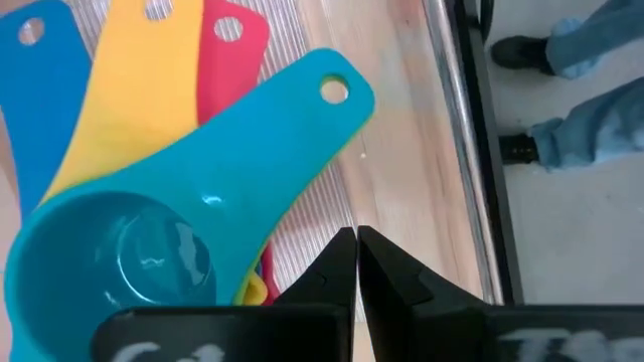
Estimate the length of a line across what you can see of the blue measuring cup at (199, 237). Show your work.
Actual size ≈ 4.9 cm
Edges: (153, 155), (234, 298)
Size in the image = √((234 - 153)² + (298 - 155)²) = 164 px
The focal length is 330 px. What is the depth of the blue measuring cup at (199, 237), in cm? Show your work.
Depth = focal length × actual size / size in the image = 330 × 4.9 / 164 = 9.9 cm
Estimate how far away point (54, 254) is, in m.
0.102
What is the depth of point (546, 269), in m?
1.086
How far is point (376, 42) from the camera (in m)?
0.167
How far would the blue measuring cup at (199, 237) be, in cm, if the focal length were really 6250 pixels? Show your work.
Depth = focal length × actual size / size in the image = 6250 × 4.9 / 164 = 186.7 cm
